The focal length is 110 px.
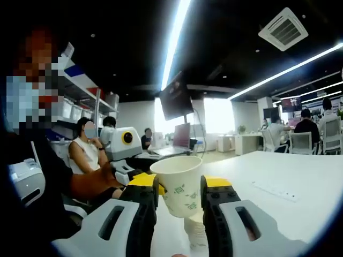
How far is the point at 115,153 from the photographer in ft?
0.65

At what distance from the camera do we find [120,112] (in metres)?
4.75

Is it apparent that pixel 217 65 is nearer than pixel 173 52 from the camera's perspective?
No

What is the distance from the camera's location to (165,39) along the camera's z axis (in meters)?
1.84

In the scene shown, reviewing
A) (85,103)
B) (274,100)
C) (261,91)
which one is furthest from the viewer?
(274,100)

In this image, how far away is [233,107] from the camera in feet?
18.90

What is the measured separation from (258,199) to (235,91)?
542.3cm

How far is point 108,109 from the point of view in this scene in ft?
8.84

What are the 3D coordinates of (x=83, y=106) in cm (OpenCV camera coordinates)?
(-217.7, -41.9, 191.7)

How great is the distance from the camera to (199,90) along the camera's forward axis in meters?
4.92

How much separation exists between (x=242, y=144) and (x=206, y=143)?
2027 millimetres

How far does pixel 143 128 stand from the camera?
481.1 cm

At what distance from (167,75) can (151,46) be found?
94.5 centimetres

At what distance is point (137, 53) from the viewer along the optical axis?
2.15 metres

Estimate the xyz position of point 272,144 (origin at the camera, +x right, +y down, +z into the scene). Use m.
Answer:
(1.722, 0.363, 1.538)

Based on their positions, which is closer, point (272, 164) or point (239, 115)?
point (272, 164)

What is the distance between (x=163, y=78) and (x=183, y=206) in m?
3.25
